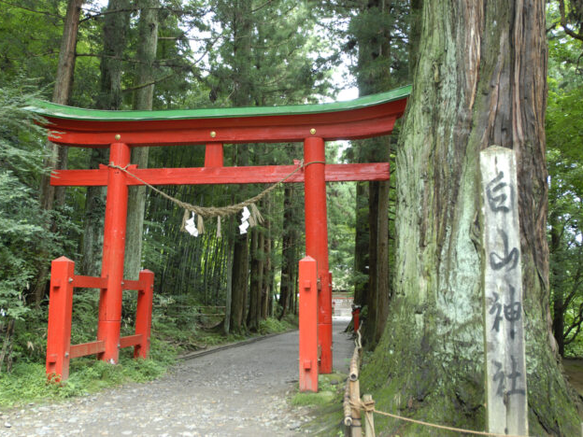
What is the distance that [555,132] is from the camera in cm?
865

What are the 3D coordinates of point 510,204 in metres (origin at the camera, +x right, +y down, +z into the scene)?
(1.22, -0.08, 2.57)

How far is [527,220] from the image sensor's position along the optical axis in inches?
143

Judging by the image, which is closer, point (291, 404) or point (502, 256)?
point (502, 256)

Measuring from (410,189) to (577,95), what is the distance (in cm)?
653

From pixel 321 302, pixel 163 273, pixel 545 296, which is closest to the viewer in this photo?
pixel 545 296

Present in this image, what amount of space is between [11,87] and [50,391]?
4399 mm

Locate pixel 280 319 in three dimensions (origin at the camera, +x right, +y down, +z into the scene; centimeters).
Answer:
(-52, 487, 2227)

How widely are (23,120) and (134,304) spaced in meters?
4.45

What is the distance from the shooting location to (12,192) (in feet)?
19.4

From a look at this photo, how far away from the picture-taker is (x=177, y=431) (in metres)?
4.32

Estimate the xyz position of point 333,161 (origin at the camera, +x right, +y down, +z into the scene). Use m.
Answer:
(2.28, -3.15, 25.35)

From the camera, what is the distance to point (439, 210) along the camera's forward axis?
12.6 ft

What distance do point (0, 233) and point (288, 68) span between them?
1238cm

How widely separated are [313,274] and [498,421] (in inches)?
128

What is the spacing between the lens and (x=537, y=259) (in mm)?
3625

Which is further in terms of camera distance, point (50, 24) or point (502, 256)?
point (50, 24)

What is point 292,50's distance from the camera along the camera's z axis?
16375mm

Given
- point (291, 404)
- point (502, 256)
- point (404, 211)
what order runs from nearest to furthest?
point (502, 256) → point (404, 211) → point (291, 404)

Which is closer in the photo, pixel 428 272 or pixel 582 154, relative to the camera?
pixel 428 272

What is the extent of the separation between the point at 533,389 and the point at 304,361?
279 centimetres

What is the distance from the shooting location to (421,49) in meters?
4.39

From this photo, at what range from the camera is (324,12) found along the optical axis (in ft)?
40.2
